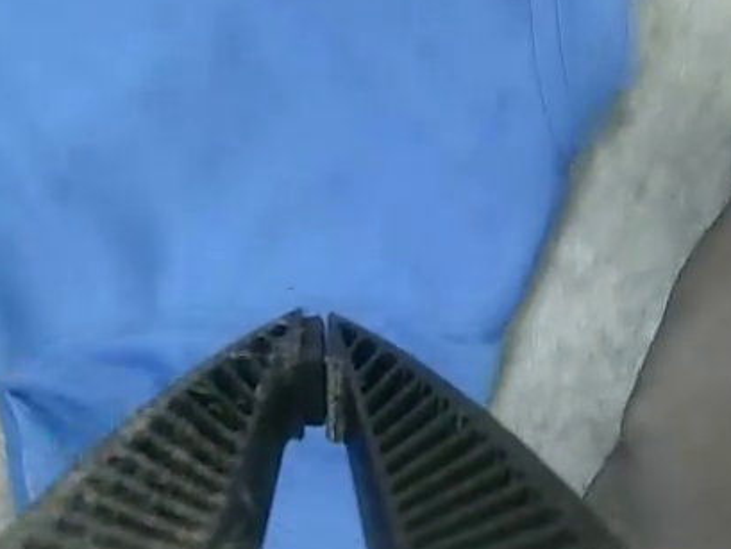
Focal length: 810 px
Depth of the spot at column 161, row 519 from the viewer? approx. 3 in
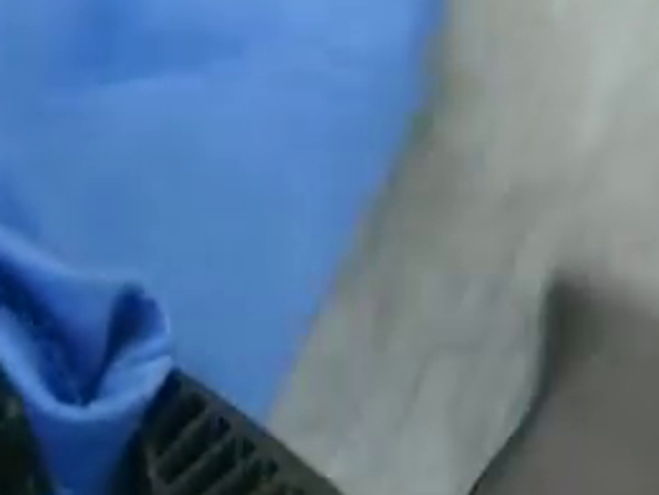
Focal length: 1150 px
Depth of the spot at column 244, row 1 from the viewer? approx. 8 in
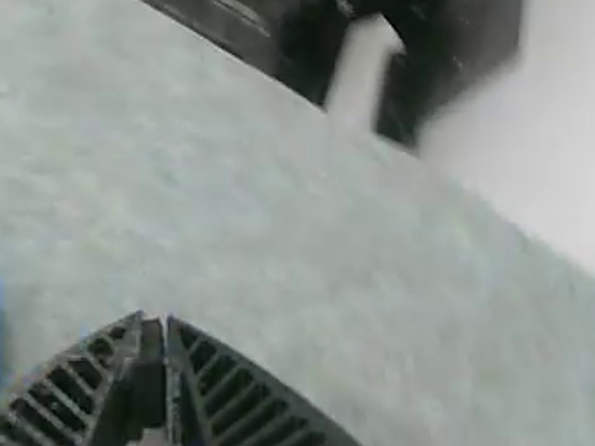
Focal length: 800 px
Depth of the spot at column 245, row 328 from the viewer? approx. 16 in
